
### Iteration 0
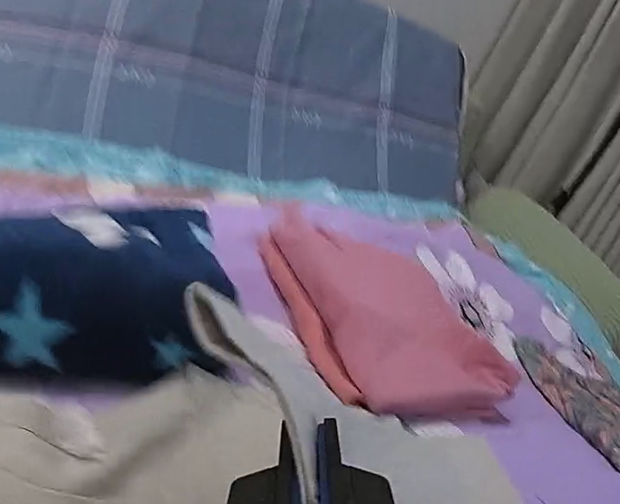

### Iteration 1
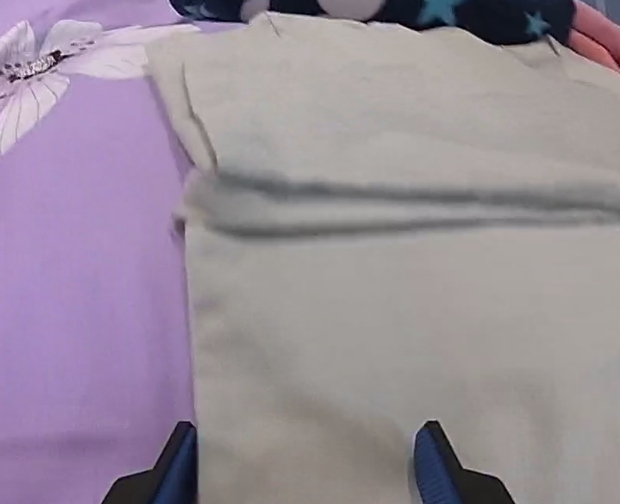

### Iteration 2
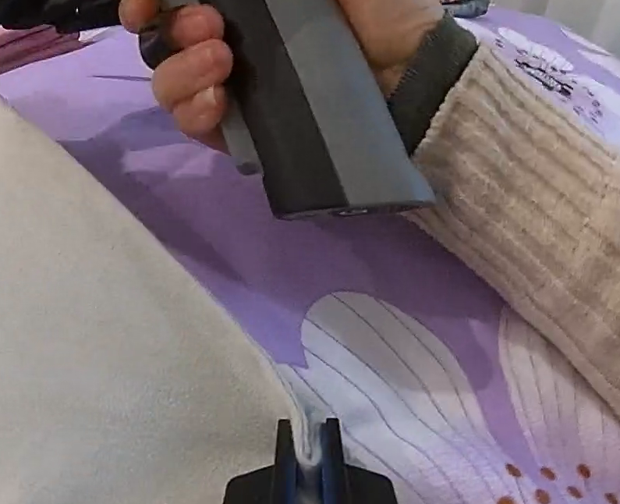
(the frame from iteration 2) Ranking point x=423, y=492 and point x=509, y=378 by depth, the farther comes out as point x=509, y=378.

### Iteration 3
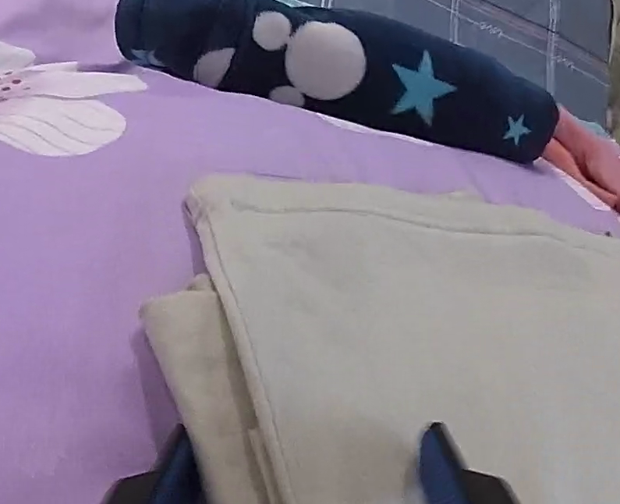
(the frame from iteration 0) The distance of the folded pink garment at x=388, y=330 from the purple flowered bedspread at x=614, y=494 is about two hundred ninety-six millimetres.
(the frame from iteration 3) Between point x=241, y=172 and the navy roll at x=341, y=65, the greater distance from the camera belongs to the navy roll at x=341, y=65.
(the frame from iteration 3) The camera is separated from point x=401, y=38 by three hundred forty-seven millimetres.
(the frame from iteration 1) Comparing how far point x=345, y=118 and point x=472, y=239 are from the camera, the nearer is point x=472, y=239.
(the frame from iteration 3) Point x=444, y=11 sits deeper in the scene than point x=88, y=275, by seven hundred fifty millimetres.
